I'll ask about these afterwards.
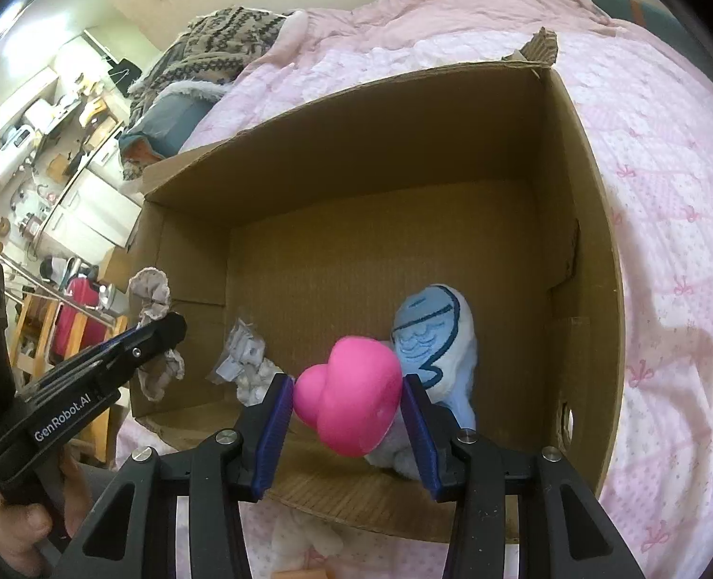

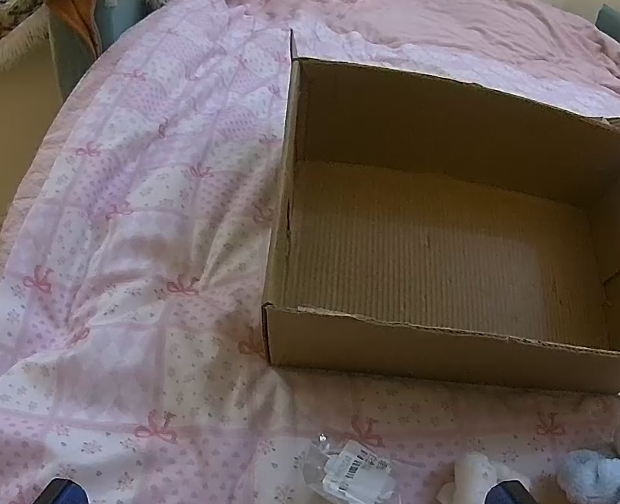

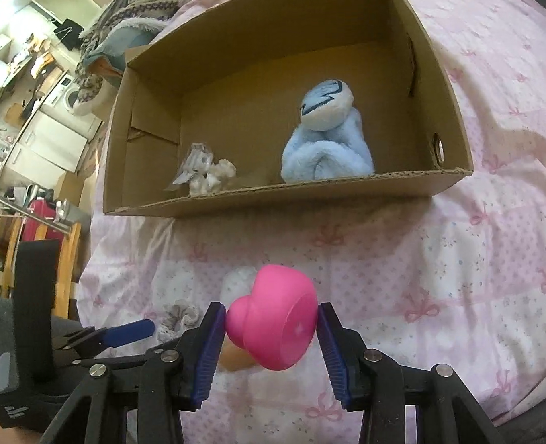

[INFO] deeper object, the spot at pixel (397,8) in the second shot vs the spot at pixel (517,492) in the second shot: spot at pixel (397,8) in the second shot
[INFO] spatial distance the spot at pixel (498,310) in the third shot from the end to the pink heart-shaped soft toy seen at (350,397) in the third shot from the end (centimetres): 12.0
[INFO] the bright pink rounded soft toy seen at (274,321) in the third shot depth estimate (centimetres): 9.0
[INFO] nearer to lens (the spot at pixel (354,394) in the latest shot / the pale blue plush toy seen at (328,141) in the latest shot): spot at pixel (354,394) in the latest shot
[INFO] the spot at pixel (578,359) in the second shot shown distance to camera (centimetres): 23.3
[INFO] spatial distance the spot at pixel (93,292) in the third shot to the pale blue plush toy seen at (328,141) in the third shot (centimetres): 37.4
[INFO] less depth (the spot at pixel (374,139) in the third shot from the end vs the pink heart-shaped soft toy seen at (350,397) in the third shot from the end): pink heart-shaped soft toy seen at (350,397) in the third shot from the end
